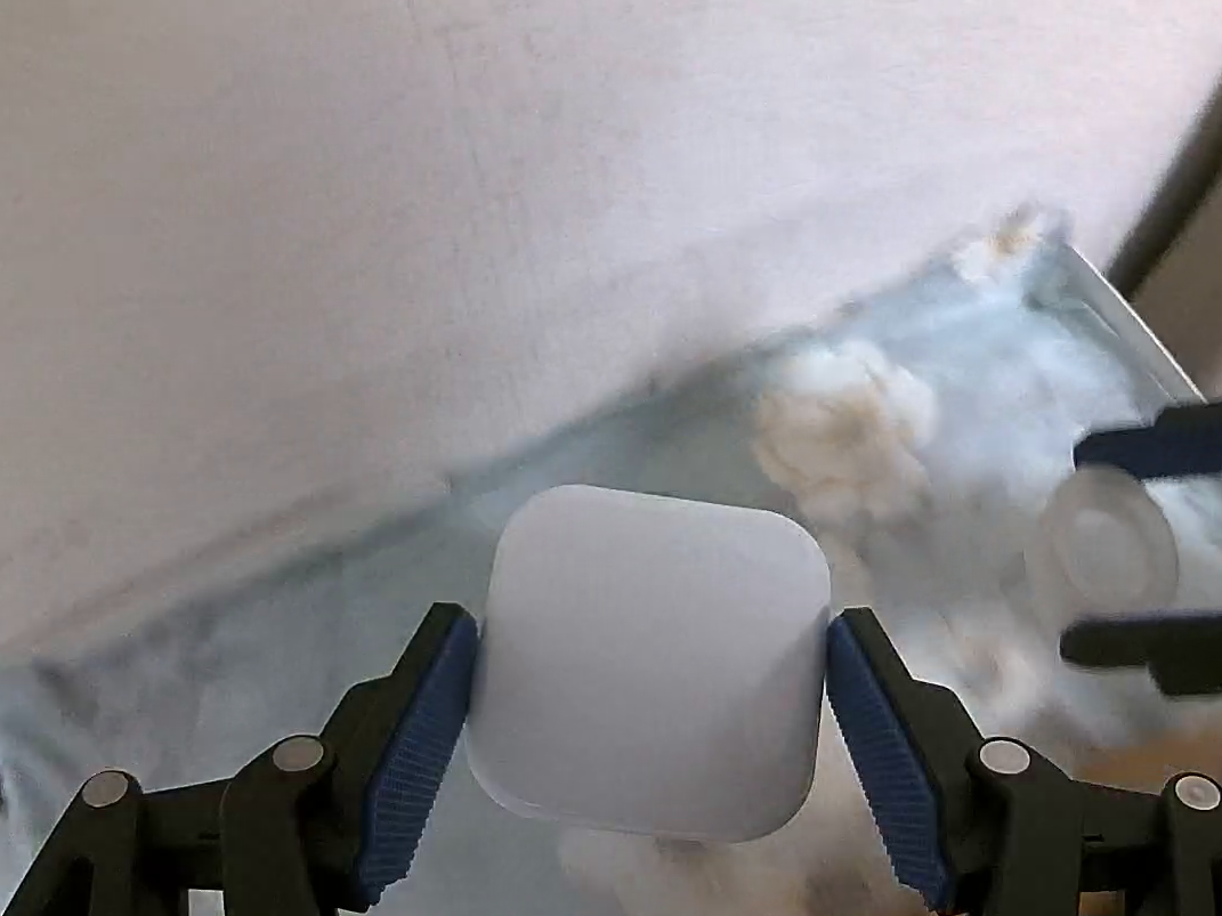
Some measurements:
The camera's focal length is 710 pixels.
**Give me the range from the camera to the white rounded-square box.**
Looks like 115 mm.

**The white rounded-square box — how wide is it in reality?**
Just about 59 mm.

